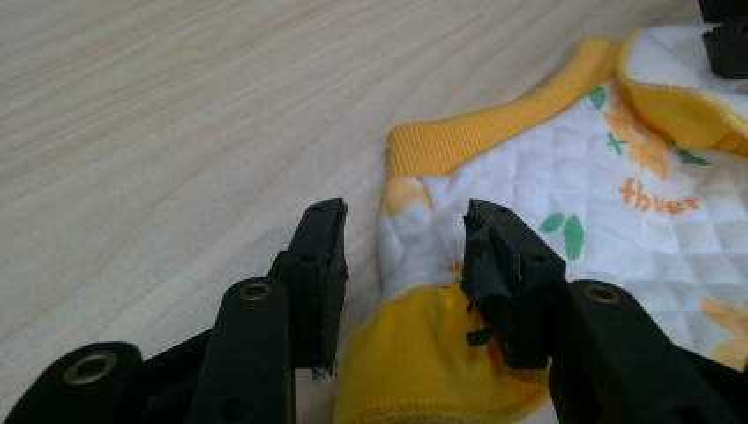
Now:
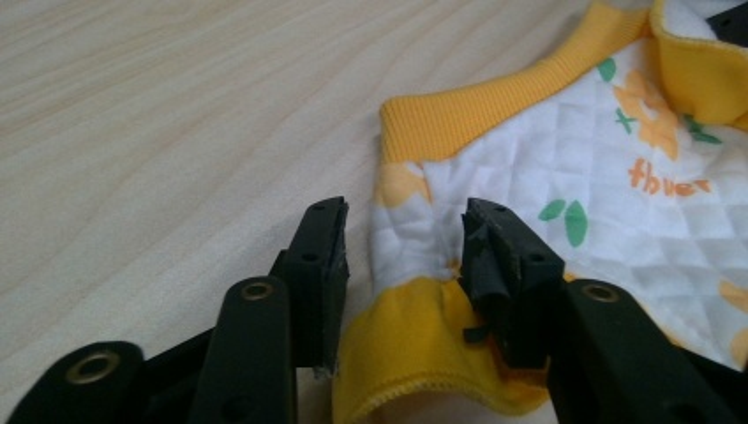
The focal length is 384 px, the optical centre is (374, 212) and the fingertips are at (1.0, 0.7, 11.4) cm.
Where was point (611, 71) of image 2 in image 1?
[601, 98]
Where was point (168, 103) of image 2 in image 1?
[196, 132]
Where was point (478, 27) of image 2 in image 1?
[487, 61]
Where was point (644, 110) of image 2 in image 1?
[634, 134]
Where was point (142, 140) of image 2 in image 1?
[171, 167]
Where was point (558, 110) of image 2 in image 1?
[553, 133]
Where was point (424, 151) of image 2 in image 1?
[426, 167]
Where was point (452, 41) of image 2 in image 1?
[462, 75]
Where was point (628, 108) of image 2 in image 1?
[619, 132]
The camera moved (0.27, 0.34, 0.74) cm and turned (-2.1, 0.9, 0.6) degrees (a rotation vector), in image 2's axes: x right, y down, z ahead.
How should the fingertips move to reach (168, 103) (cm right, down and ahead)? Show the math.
Match in image 1: (196, 132)
Lens distortion: small, but there's too little parallax to triangulate reliably
Depth: about 12.5 cm
Right of the camera = (x - centre x) * depth / focal length = (168 - 374) * 12.5 / 384 = -6.7 cm
Down from the camera = (y - centre y) * depth / focal length = (103 - 212) * 12.5 / 384 = -3.5 cm
Offset = (right, down, depth) - fingertips = (-6.7, -3.5, 12.5) - (1.0, 0.7, 11.4) = (-7.7, -4.2, 1.1) cm
Is that point where the fingertips would close? no
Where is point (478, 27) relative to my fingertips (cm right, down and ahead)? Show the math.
Match in image 1: (487, 61)
Lens distortion: small
With the camera's turn undone = (487, 61) rotated by (2.1, -0.9, -0.6) degrees = (480, 44)
Disparity in y = 44 - 27 = 17 px
Pixels from centre = 44 - 212 = -168 px
Depth = (focal length * move down - pixels from centre * move ahead) / disparity = (384 * 0.34 - (-168) * 0.74) / 17 = (130.56 - (-124.32)) / 17 = 254.88 / 17 = 15.0 cm
Right of the camera = (x - centre x) * depth / focal length = (478 - 374) * 15.0 / 384 = 4.1 cm
Down from the camera = (y - centre y) * depth / focal length = (27 - 212) * 15.0 / 384 = -7.2 cm
Offset = (right, down, depth) - fingertips = (4.1, -7.2, 15.0) - (1.0, 0.7, 11.4) = (3.1, -7.9, 3.6) cm
Is that point where the fingertips would close? no
